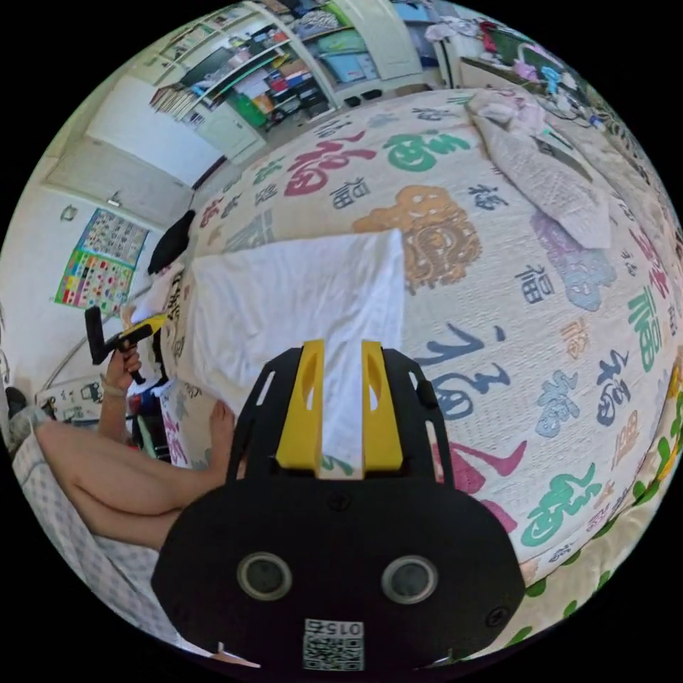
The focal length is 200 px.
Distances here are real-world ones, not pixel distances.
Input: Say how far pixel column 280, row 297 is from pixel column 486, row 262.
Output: 313 mm.
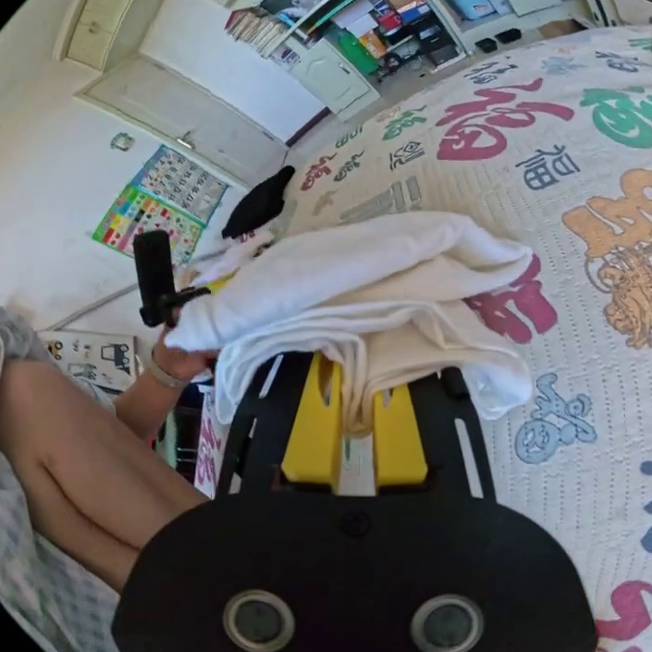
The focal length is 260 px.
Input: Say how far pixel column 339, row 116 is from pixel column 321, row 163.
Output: 1684 mm.
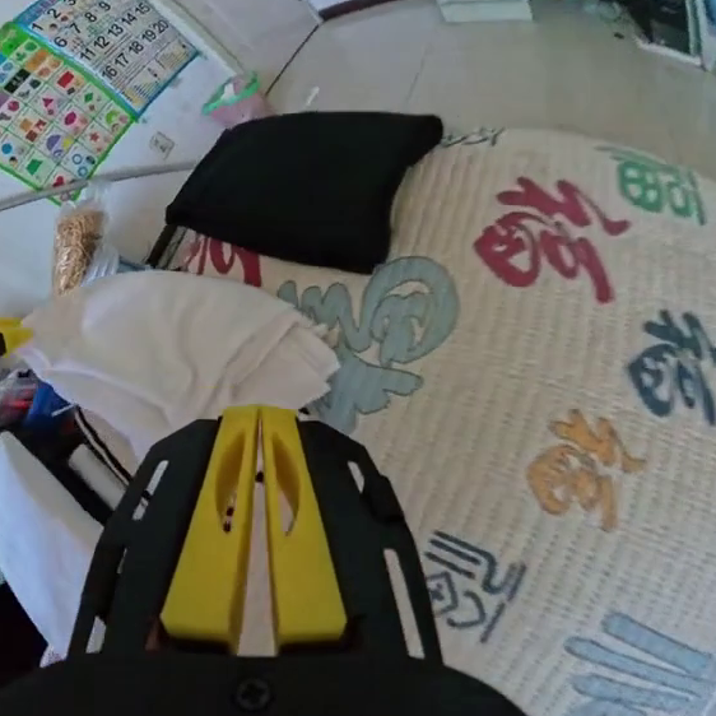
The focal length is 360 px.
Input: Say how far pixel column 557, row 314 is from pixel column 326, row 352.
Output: 178 mm.
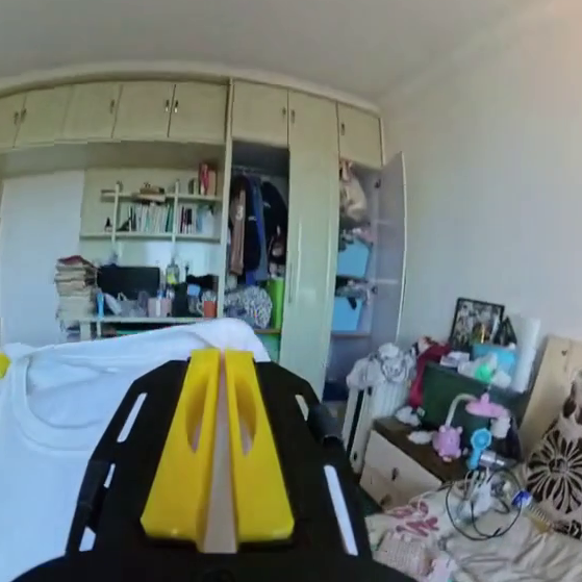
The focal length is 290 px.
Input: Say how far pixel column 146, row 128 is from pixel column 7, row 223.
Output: 1516 mm.
